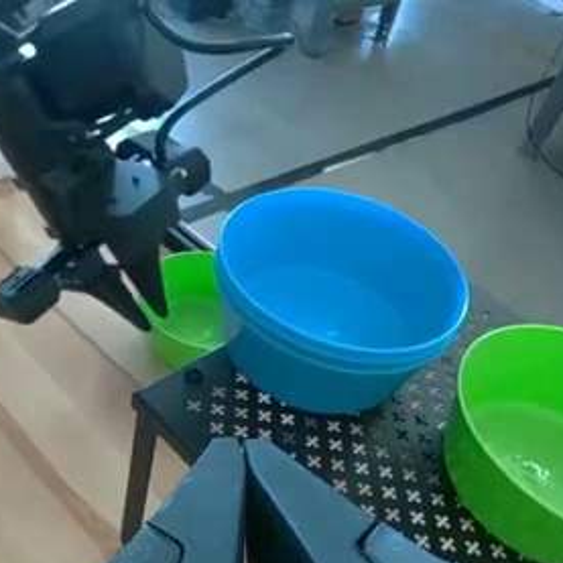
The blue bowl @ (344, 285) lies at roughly 36.6 cm from the camera.
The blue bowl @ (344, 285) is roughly 11.7 cm across.
